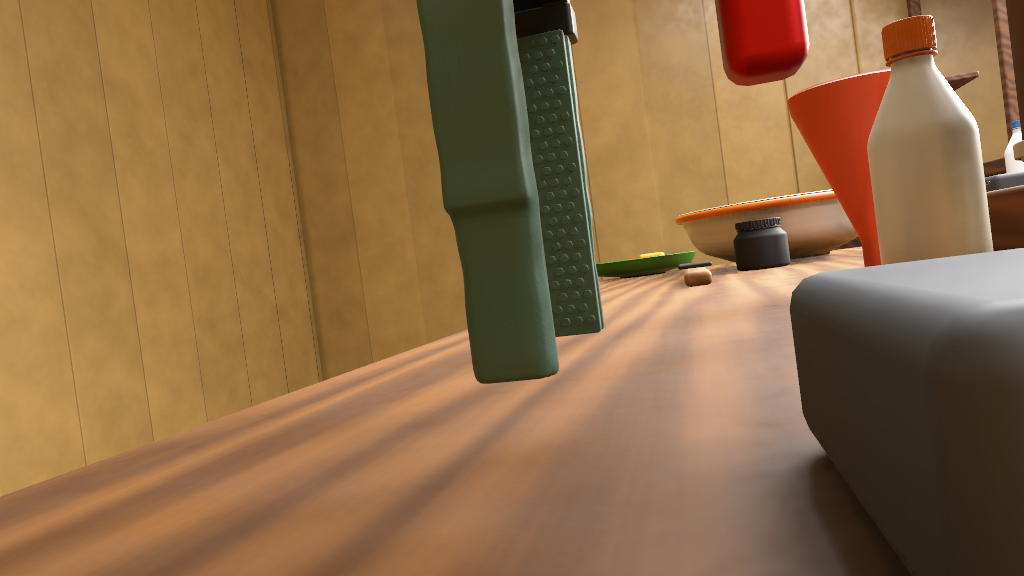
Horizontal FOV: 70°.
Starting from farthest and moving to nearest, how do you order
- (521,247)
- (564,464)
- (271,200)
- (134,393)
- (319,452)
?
(271,200) → (134,393) → (319,452) → (564,464) → (521,247)

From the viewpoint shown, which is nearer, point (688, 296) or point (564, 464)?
point (564, 464)

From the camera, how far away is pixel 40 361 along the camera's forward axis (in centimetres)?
232.1

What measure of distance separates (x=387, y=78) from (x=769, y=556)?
397.3 cm

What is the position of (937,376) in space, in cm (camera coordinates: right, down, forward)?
(4.5, 0.9, 7.7)

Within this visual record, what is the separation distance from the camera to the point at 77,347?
2466mm

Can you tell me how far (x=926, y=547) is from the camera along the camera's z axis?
0.283 feet

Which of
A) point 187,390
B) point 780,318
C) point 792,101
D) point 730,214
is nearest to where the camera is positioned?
point 780,318

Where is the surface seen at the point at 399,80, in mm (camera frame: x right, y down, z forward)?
(-589, -1087, 3850)

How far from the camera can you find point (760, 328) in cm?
45.5

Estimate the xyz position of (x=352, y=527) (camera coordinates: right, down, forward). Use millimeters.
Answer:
(-37, 56, 171)

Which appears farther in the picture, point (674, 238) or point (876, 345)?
point (674, 238)

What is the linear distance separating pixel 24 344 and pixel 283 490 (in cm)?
251.7

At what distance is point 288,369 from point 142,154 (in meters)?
1.289

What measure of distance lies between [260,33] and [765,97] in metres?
2.577

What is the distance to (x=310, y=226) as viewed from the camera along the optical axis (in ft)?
13.148

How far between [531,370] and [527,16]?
0.464 ft

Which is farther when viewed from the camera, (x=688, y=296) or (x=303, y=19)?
(x=303, y=19)

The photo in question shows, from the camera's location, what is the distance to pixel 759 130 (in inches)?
135.96

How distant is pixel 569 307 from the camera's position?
24.3 centimetres

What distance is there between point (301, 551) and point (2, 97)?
2.730m

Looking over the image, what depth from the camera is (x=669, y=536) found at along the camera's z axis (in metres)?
0.140

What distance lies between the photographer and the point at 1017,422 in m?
0.072
